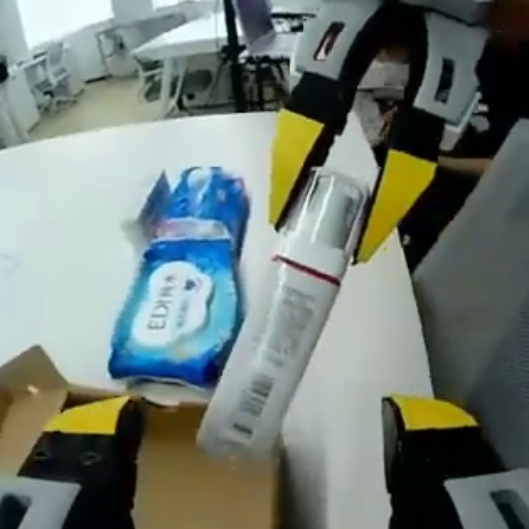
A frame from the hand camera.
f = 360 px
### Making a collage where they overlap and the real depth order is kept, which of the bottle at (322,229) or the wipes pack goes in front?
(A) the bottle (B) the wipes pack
(A)

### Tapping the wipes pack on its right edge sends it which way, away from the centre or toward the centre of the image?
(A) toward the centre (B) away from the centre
(B)

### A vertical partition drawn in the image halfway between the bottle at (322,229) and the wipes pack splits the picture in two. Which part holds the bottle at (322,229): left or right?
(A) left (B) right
(B)

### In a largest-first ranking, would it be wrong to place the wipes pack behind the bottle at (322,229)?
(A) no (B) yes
(B)

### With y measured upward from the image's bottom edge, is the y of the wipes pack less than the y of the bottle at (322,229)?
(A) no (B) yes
(B)

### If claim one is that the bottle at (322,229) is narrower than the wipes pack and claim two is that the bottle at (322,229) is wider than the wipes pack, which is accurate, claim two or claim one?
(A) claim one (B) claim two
(A)

